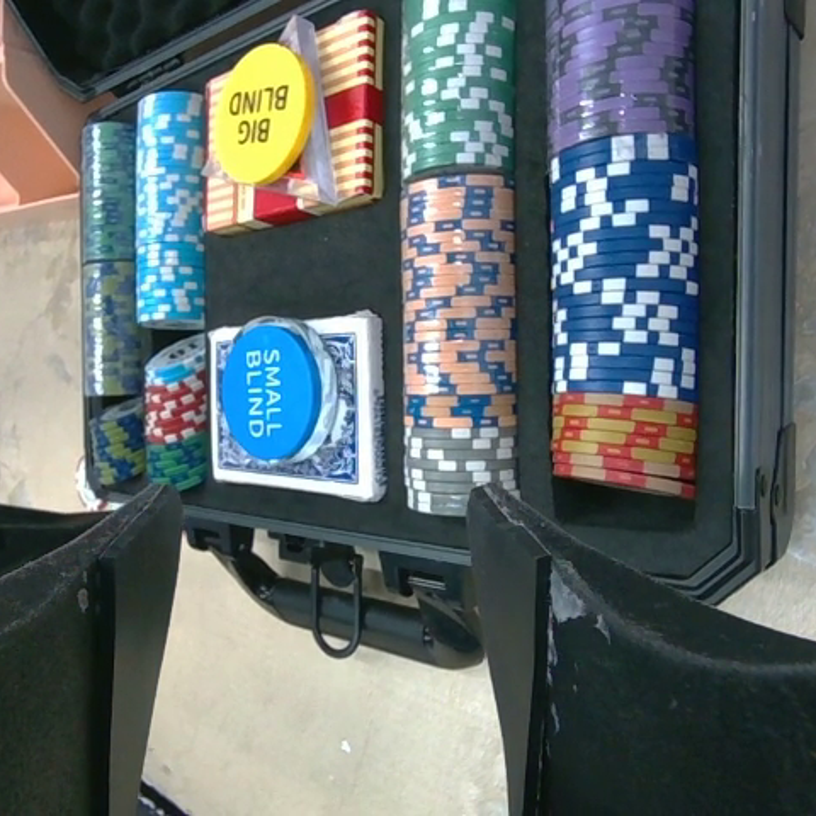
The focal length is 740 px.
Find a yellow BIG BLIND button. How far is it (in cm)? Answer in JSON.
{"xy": [264, 113], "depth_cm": 26.7}
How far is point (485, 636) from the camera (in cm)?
13.1
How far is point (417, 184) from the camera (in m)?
0.23
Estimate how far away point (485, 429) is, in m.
0.23
